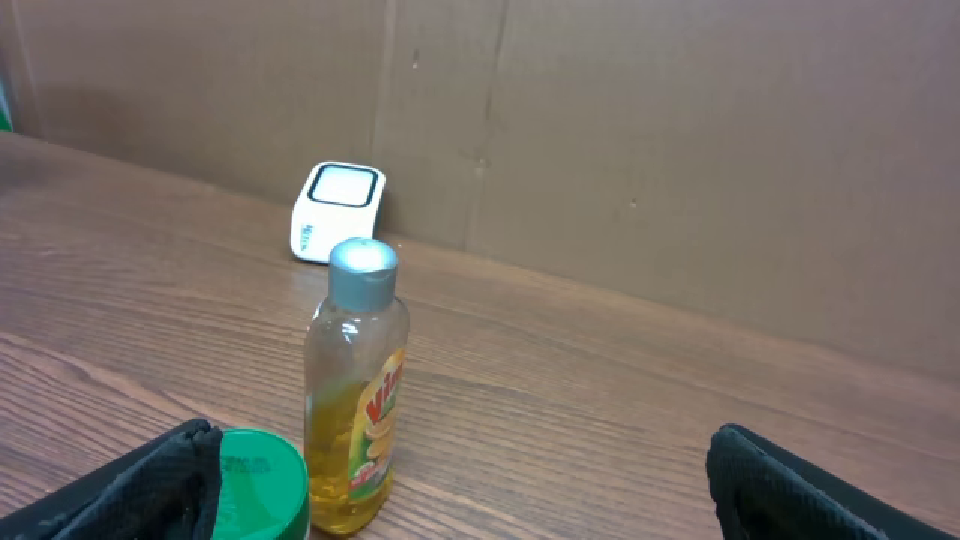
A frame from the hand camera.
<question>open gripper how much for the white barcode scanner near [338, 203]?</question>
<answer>Approximately 9.0 cm.</answer>
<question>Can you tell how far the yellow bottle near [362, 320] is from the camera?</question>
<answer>I'd say 22.3 cm.</answer>
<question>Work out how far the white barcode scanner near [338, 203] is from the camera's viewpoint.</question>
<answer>55.2 cm, roughly.</answer>
